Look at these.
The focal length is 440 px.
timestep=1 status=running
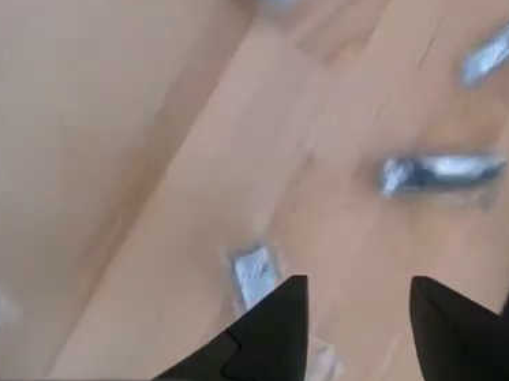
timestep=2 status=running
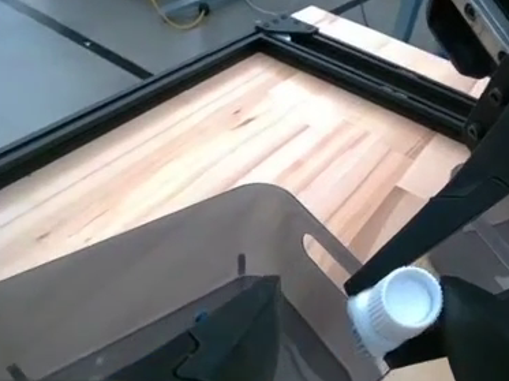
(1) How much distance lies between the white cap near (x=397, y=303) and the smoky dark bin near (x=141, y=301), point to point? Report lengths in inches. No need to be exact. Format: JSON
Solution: {"result_in": 8}
